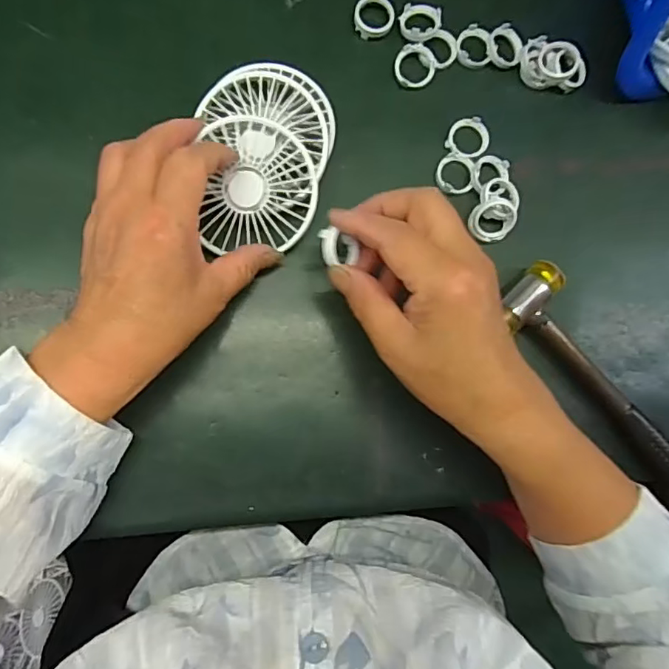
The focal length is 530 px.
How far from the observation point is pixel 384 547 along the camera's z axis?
0.411 meters

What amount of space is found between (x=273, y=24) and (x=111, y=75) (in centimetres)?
11.7

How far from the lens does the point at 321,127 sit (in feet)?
1.120

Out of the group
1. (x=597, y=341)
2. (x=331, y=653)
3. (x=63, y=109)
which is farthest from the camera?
(x=597, y=341)

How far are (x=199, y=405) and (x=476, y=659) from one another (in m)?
0.204

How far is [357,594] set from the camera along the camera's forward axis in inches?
10.92

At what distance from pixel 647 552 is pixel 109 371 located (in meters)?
0.301

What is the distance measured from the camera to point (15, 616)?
0.653m

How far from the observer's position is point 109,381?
0.272 meters

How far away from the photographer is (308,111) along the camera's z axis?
0.344m

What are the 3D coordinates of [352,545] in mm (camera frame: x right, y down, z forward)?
(13, 159, 402)

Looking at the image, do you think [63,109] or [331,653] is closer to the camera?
[331,653]

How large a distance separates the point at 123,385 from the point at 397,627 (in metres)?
0.185

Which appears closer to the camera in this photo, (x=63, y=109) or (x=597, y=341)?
(x=63, y=109)

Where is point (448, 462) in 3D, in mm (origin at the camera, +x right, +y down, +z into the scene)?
(74, 84, 353)

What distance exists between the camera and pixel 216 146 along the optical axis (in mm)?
297

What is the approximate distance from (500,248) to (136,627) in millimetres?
316

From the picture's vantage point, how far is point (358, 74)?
37.2 cm

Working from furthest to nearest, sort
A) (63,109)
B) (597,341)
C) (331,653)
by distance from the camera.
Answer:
(597,341) > (63,109) > (331,653)

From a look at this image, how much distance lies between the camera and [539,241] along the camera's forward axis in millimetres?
376

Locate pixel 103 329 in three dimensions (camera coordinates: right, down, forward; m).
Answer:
(-0.120, -0.003, 0.269)

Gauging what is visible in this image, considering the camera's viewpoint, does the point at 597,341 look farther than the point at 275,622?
Yes

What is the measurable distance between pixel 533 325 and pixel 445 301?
120 mm
